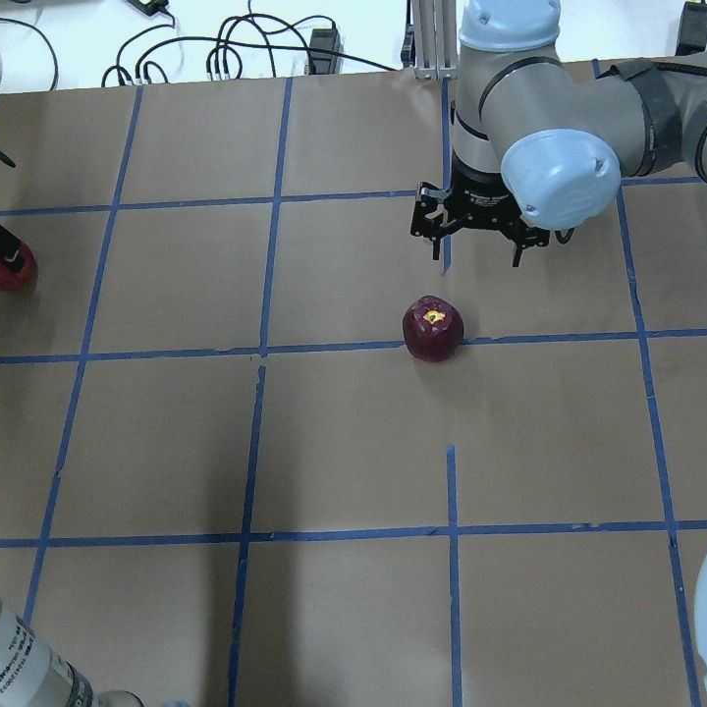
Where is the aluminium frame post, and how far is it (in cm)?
(435, 22), 97.4 cm
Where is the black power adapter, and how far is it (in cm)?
(694, 22), 116.9 cm
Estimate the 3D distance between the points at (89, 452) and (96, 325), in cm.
18.1
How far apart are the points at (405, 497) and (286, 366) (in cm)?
23.2
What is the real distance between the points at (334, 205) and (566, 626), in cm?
63.3
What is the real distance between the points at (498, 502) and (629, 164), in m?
0.437
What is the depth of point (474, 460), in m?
0.816
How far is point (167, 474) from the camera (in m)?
0.831
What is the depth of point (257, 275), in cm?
94.1
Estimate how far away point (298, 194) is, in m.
0.995
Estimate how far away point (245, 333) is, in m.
0.907
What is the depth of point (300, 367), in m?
0.880
